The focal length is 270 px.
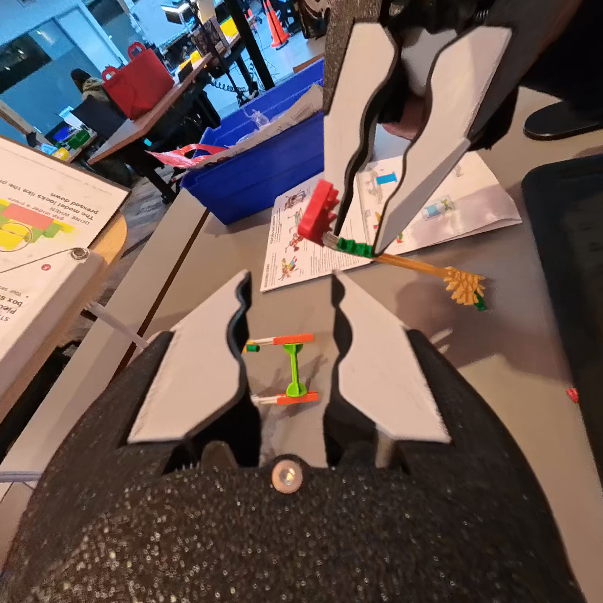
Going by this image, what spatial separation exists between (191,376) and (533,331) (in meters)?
0.250

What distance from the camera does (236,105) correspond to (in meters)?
3.601

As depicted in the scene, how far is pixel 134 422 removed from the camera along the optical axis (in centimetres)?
6.3

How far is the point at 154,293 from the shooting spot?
48.4cm

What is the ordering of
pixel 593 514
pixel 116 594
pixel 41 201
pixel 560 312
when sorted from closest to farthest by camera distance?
pixel 116 594, pixel 593 514, pixel 560 312, pixel 41 201

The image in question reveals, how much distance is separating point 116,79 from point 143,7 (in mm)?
4197

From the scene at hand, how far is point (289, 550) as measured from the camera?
4.2 centimetres

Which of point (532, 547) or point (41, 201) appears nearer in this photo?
point (532, 547)

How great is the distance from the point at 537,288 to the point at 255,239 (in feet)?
1.164

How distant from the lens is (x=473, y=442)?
0.062 m

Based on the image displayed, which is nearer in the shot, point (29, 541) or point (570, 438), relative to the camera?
point (29, 541)

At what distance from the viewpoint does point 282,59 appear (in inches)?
164.05

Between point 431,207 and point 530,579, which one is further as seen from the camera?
point 431,207

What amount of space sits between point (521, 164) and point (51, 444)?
2.278ft

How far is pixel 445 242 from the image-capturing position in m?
0.289

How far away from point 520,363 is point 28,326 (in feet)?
1.173

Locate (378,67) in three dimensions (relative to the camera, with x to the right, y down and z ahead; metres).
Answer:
(0.036, -0.113, 0.133)

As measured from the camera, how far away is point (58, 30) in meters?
4.755

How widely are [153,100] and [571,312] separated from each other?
2.745m

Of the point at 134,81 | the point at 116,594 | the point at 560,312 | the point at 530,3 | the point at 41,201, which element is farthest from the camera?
the point at 134,81

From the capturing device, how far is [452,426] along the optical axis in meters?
0.065

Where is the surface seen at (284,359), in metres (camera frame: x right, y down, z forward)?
(-0.019, 0.062, 0.294)

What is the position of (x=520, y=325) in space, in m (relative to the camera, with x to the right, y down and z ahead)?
(0.172, 0.019, 0.220)
